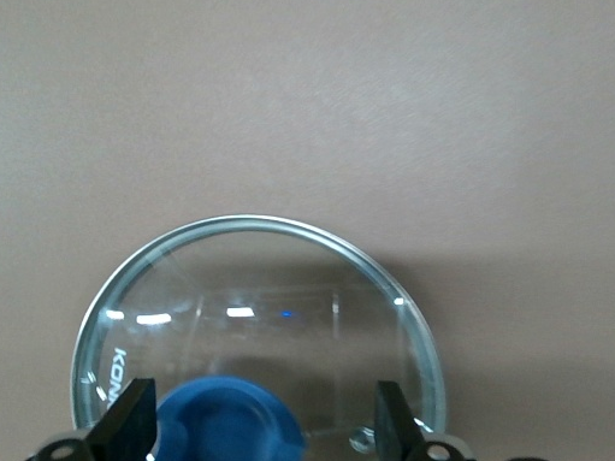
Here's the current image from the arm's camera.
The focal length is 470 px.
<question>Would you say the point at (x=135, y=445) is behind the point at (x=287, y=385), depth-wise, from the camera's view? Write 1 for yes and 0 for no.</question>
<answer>0</answer>
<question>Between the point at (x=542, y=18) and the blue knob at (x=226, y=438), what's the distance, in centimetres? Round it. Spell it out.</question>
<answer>Twenty-one centimetres</answer>
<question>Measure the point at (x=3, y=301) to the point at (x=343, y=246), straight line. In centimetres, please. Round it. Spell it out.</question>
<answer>Seventeen centimetres</answer>
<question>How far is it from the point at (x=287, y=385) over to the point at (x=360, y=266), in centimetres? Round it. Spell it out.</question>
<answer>Seven centimetres</answer>
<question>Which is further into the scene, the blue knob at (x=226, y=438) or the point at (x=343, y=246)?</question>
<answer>The point at (x=343, y=246)</answer>
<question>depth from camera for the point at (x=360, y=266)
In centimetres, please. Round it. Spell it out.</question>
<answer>Twenty-one centimetres</answer>
